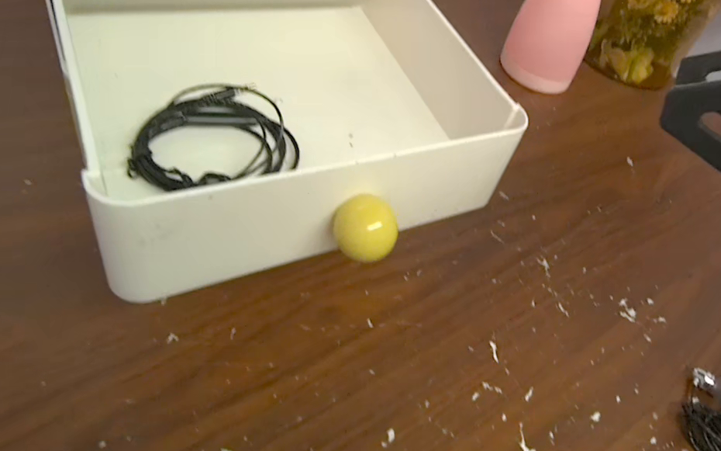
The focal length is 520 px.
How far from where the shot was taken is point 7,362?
284 mm

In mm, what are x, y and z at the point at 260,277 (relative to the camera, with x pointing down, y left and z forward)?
(28, 56, 333)

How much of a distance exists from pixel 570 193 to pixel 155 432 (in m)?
0.342

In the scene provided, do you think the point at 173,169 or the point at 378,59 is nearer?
the point at 173,169

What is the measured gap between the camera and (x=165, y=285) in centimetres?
23.1

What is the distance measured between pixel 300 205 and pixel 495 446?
0.167 meters

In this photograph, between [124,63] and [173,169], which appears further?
[124,63]

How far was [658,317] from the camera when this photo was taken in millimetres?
363

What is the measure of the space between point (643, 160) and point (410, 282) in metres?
0.304

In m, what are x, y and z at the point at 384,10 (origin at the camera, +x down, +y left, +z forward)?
(-0.141, -0.019, 0.360)

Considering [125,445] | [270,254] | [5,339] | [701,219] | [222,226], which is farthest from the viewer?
[701,219]

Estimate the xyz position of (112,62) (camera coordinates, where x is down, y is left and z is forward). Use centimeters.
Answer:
(-8.3, 13.0, 30.1)

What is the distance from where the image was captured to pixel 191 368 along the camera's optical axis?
0.966ft

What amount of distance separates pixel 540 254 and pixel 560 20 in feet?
0.793

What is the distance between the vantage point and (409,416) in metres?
0.294

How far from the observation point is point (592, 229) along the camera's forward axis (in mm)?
413

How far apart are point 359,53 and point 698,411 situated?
1.012 feet

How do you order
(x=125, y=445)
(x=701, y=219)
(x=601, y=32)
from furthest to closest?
1. (x=601, y=32)
2. (x=701, y=219)
3. (x=125, y=445)

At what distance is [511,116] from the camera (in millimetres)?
272

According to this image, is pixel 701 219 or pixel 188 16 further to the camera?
pixel 701 219

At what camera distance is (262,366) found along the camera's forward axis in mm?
300

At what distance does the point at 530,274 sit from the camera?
370mm

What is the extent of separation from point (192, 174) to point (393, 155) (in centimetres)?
9.8
